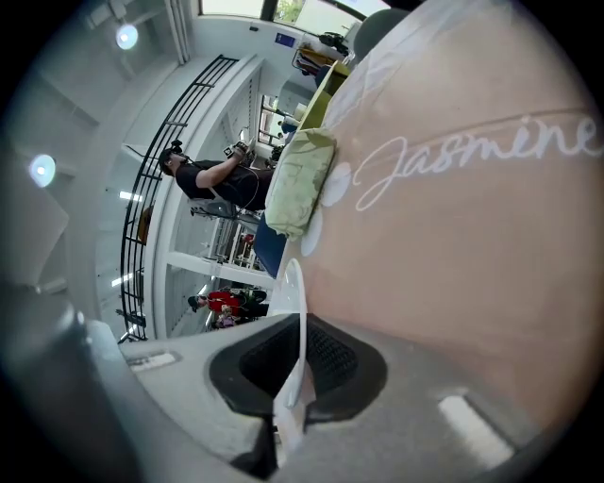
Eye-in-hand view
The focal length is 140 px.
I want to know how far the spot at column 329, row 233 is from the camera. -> 0.142 m
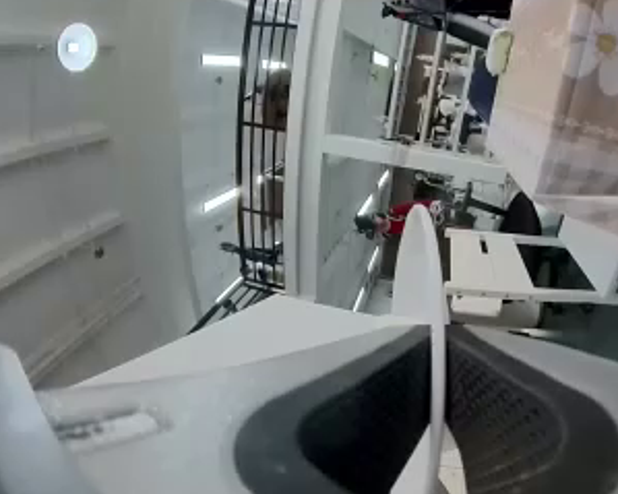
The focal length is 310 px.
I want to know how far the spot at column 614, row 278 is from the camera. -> 0.523 m
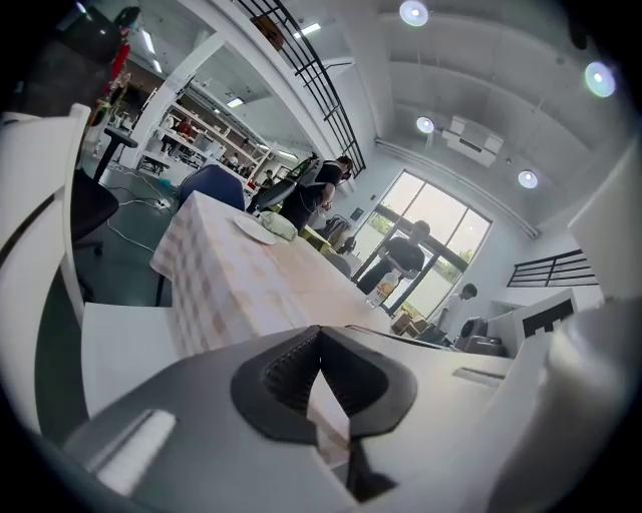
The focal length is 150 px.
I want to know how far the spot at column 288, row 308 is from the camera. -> 0.249 m
